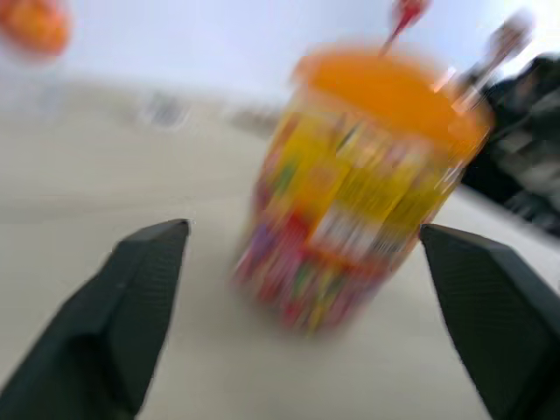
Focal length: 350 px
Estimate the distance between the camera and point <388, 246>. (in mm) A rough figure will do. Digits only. 216
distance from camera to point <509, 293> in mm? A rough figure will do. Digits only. 65
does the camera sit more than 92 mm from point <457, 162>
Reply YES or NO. YES
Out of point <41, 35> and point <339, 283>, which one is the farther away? point <41, 35>
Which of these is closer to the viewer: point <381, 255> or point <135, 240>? point <135, 240>
